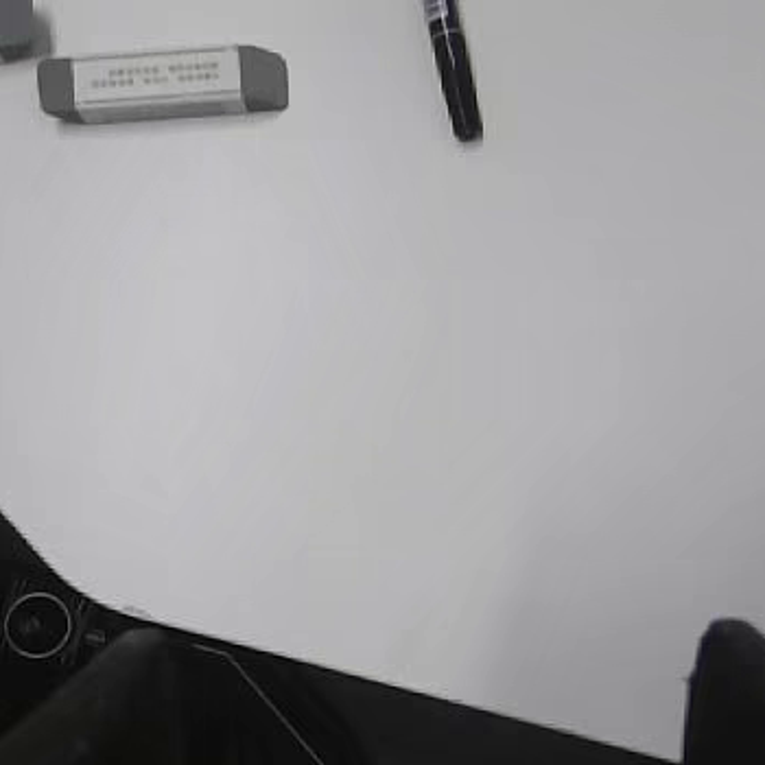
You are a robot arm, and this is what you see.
For a person facing the camera, which one is on their left, the eraser located at (x=208, y=81) or the black pen located at (x=451, y=53)?
Answer: the black pen
If this photo were flipped horizontally, left to right, would the black pen located at (x=451, y=53) be on the right or left side of the eraser located at (x=208, y=81)?
Answer: left
